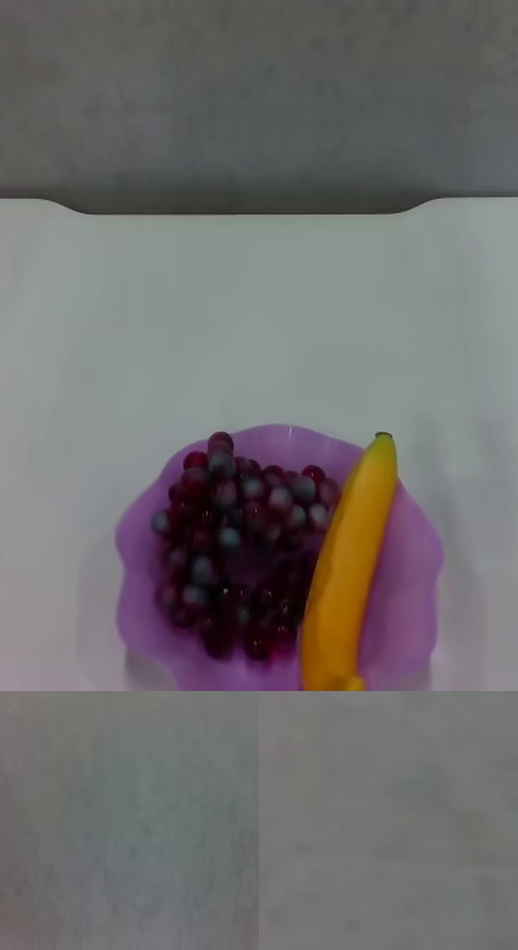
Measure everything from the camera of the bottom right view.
How far does the surface at (399, 816) lie from the point of view of this shot, in centimetres? Leave out the unit.
Answer:
52.6
I'd like the distance from the camera to the surface at (503, 714). Measure in centimetres. Leave out the unit.
Answer:
54.0
Report the depth value at the surface at (351, 873). Measure in centimetres. Leave out the unit.
Answer:
51.8
What is the depth value of the surface at (382, 877), in centimetres? Leave out the unit.
Answer:
52.1
Give me the range from the camera to the surface at (363, 803). Measure in centimetres. Leave out the unit.
Answer:
52.4
Tell me the distance between the camera and the surface at (352, 701). Measure in centimetres. Leave out the unit.
Answer:
52.7
Looking at this photo, what's the depth of the surface at (324, 790), in centimetres? Leave out the unit.
Answer:
52.1
I want to know how far the surface at (324, 790) is from the surface at (351, 873). Measure in centimetres. Leave out the unit.
Answer:
6.2
